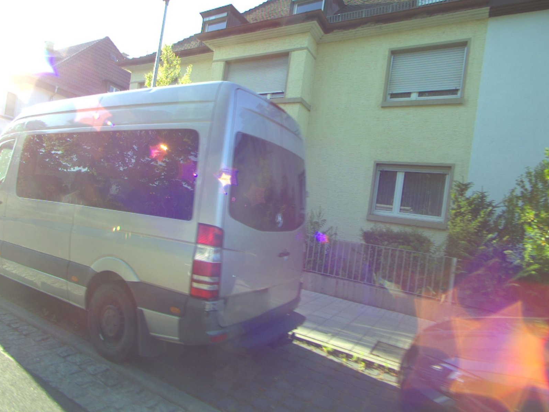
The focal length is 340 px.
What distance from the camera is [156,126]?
306 cm

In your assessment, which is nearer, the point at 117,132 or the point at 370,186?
the point at 117,132

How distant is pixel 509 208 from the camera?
6.88m

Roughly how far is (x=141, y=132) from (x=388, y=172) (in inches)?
318

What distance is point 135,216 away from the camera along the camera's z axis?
118 inches

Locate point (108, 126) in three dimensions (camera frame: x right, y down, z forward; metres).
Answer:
(-1.71, -0.78, 3.42)

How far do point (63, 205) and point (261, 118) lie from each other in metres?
2.31

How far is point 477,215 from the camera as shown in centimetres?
675

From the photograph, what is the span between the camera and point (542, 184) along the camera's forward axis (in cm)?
696

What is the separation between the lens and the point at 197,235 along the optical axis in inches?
104

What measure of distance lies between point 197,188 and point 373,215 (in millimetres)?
7667

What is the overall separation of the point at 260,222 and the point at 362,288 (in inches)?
161

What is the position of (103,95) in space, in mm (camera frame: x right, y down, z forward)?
(-1877, -1167, 3654)

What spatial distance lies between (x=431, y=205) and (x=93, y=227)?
8.48m

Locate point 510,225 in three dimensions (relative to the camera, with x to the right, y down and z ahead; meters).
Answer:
(4.53, 0.36, 6.76)

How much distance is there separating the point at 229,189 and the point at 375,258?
4891 millimetres

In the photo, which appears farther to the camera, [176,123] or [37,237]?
[37,237]

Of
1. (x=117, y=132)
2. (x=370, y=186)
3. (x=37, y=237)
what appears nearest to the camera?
(x=117, y=132)

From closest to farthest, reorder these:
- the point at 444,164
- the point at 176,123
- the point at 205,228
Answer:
the point at 205,228 → the point at 176,123 → the point at 444,164

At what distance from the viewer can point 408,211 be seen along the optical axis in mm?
9510

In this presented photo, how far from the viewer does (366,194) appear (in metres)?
9.64

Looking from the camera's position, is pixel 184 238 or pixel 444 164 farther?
pixel 444 164

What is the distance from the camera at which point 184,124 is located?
291cm
